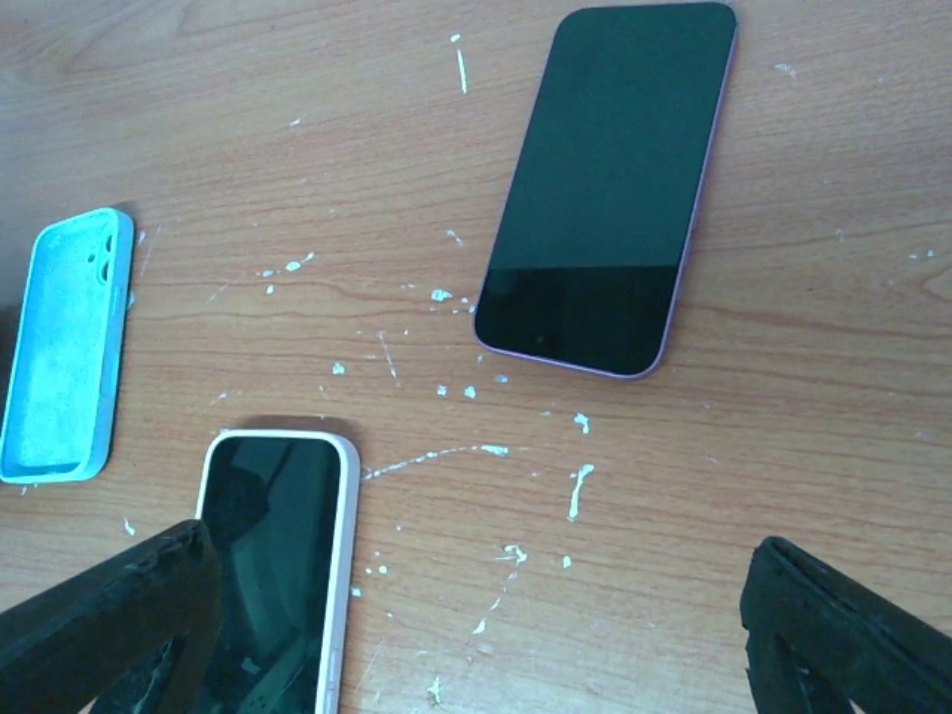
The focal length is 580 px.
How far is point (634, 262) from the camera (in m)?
0.20
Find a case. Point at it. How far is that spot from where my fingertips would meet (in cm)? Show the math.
Where the fingertips would meet: pixel (484, 552), depth ≈ 9.6 cm
Case: pixel (60, 350), depth ≈ 32.9 cm
Forward = object depth − fingertip depth = 32.9 − 9.6 = 23.3 cm
Right of the fingertips ≈ -23.8 cm
Down from the fingertips ≈ -3.5 cm
Straight-line distance = √(forward² + right² + down²) = √(23.3² + (-23.8)² + (-3.5)²) = 33.5 cm
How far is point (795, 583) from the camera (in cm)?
8.0
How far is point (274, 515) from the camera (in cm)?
23.9
